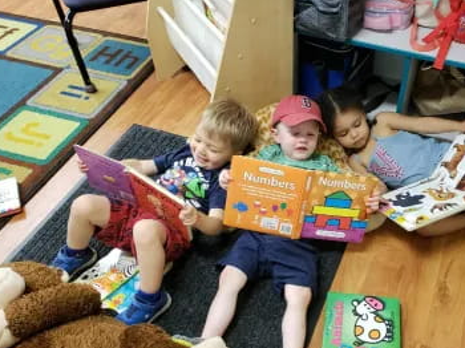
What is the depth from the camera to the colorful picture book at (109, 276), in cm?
137.4
